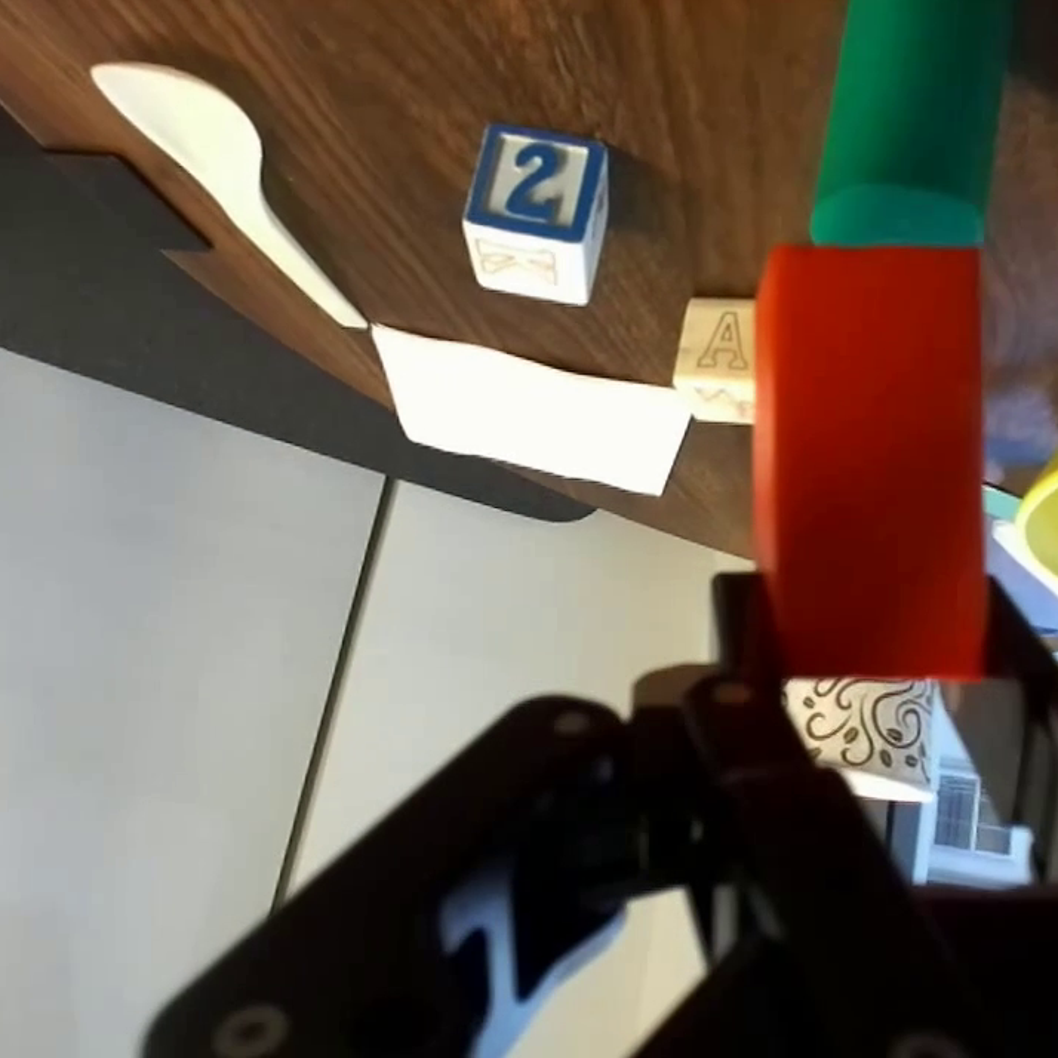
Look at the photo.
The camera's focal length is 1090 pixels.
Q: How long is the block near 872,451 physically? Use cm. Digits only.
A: 6.0
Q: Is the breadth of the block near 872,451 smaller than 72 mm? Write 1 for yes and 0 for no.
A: 1
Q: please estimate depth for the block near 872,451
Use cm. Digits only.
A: 15.1
